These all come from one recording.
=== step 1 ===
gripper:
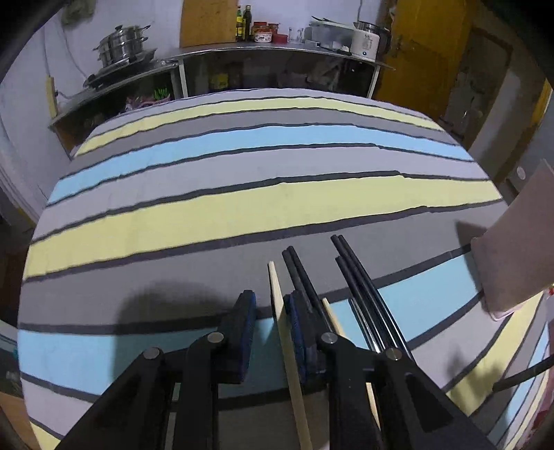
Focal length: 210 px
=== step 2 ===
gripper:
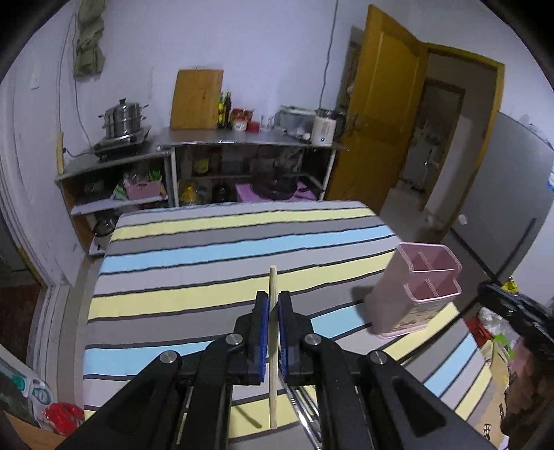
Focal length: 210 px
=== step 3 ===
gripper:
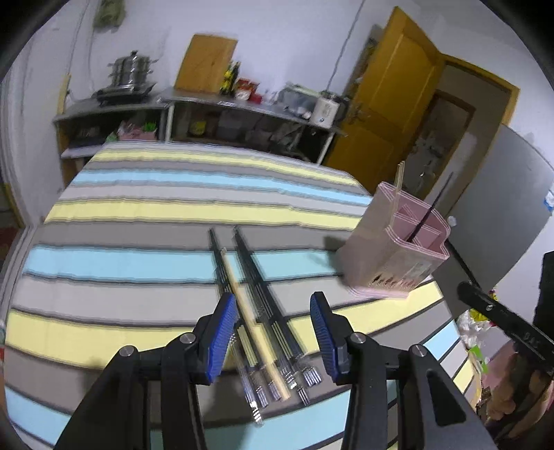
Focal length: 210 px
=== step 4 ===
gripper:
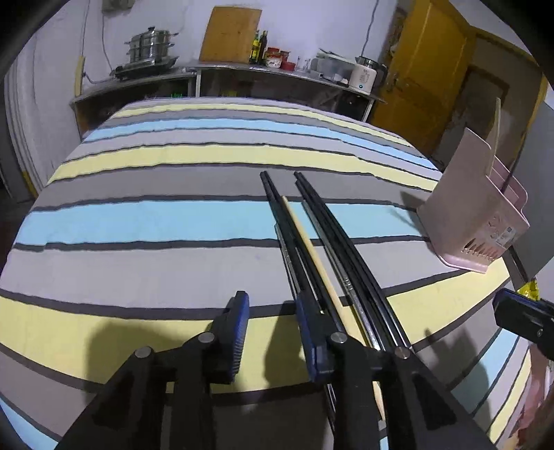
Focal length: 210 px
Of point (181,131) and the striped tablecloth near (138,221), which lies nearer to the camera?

The closer one is the striped tablecloth near (138,221).

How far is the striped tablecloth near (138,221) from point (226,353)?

Estimated: 132mm.

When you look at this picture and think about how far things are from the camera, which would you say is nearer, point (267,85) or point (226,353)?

It's point (226,353).

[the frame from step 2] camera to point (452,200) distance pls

It's roughly 2075mm from the lens.

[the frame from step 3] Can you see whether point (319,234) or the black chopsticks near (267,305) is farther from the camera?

Point (319,234), I'd say.

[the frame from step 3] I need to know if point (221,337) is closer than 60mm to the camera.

No.

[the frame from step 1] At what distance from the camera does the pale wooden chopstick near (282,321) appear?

The depth is 118mm.

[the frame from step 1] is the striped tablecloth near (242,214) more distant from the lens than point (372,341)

Yes.

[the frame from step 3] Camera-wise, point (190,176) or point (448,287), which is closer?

Point (190,176) is in front.

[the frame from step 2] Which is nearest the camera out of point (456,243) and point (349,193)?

Point (456,243) is the nearer one.

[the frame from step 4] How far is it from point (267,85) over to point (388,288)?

~1461mm

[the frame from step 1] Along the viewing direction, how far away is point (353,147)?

Somewhere near 218mm.

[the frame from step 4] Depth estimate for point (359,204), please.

Estimated at 213mm.

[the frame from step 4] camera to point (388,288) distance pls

I'd say 153mm.

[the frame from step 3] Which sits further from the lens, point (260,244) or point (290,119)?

My answer is point (290,119).

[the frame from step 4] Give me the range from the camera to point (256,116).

That's 326mm.

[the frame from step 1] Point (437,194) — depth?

I'd say 194mm.

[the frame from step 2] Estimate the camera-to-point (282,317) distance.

Maybe 97mm.

